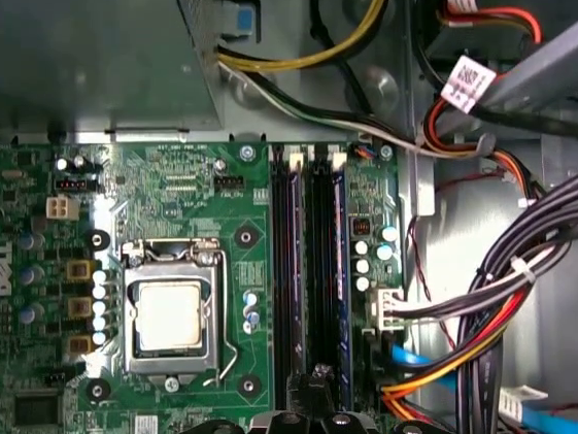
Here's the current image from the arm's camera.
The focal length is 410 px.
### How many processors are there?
Just one

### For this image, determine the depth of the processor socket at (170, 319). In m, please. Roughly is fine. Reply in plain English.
I'd estimate 0.20 m.

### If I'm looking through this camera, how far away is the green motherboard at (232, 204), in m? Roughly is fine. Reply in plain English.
I'd estimate 0.21 m.

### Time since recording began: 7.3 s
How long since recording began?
7.3 seconds

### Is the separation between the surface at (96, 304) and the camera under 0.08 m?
no

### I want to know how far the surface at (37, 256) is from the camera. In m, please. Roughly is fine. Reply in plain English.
Somewhere near 0.20 m.

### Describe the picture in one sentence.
An open computer case seen from above, with a green motherboard holding a processor and memory sticks, and bundles of colourful cables on the right.

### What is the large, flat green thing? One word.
Motherboard

